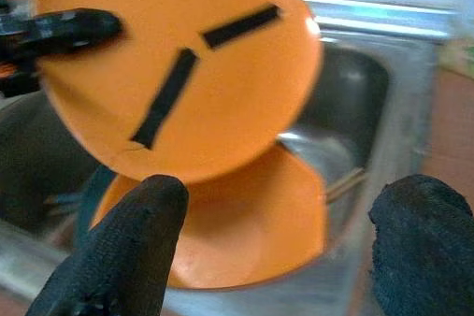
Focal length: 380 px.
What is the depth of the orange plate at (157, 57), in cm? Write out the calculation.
Real span ≈ 21.7 cm
Edge pixels: (48, 57), (320, 57)
Apparent span = 320 - 48 = 272 px
Distance = focal length × real span / apparent span = 380 × 21.7 / 272 = 30.3 cm
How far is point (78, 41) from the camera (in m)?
0.27
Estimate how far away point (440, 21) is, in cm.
45.0
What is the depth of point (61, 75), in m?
0.27
